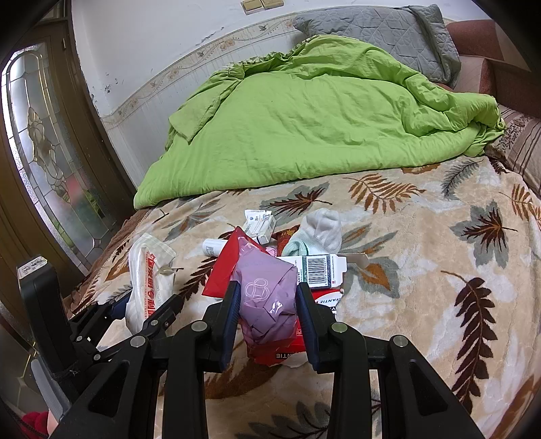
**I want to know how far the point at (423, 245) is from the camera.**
215 millimeters

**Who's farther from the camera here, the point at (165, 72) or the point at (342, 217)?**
the point at (165, 72)

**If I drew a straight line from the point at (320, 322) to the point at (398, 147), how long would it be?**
483 millimeters

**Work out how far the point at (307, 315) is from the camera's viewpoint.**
88 millimeters

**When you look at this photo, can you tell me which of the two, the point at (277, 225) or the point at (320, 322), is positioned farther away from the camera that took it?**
the point at (277, 225)

